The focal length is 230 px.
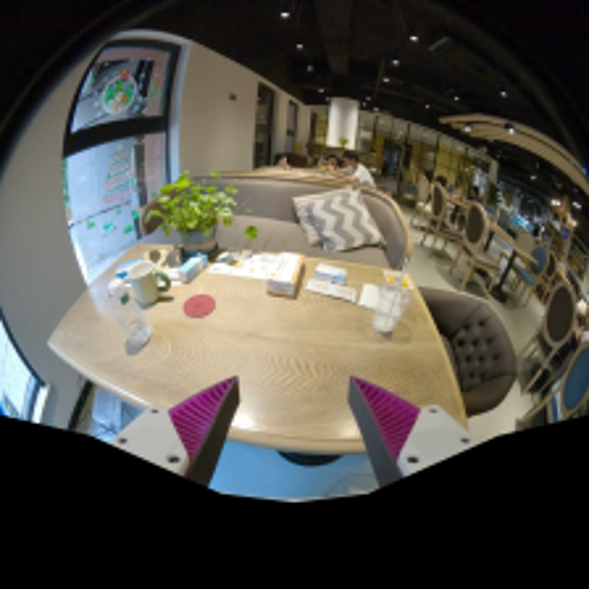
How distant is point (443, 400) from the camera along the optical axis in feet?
1.241

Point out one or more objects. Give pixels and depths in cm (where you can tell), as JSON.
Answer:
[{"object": "pale green kettle-like vessel", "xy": [151, 282], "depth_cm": 52.3}, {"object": "cushion", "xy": [337, 219], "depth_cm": 134.2}, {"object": "small clear glass", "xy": [135, 332]}, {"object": "round wooden table", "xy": [264, 356], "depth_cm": 46.5}, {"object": "red coaster", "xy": [198, 306], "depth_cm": 56.5}, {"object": "potted plant", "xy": [190, 211], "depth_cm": 63.7}]

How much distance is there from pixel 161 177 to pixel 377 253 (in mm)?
1906

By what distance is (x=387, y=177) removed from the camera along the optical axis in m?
5.275

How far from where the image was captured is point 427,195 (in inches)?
123.44

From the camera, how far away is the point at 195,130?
1.645 metres

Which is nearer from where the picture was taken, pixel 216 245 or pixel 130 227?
pixel 216 245

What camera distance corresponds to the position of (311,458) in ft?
2.494

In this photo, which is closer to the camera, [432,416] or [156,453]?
[156,453]

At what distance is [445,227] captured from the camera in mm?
2411

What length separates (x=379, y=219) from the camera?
4.584 feet

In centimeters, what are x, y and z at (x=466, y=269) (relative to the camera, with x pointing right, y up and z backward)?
(243.2, 34.3, -256.3)

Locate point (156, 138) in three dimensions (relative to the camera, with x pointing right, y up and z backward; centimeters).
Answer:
(-117.9, 132.6, -132.2)

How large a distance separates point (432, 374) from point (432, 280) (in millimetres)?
2185

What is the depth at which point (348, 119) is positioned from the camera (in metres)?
3.913

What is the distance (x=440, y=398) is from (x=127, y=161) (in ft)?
6.915

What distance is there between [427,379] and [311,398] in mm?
268

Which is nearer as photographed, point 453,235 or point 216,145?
point 216,145
